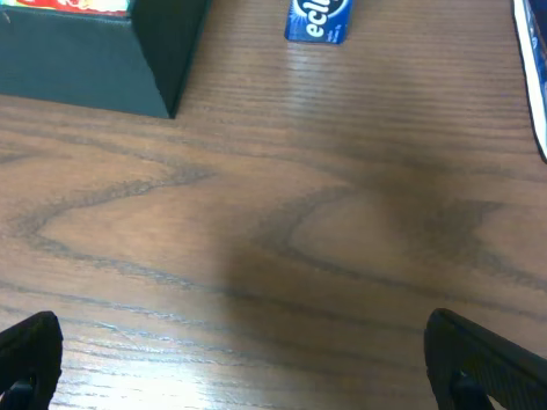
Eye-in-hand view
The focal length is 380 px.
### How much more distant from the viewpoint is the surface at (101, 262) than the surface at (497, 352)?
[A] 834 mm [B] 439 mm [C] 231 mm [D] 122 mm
D

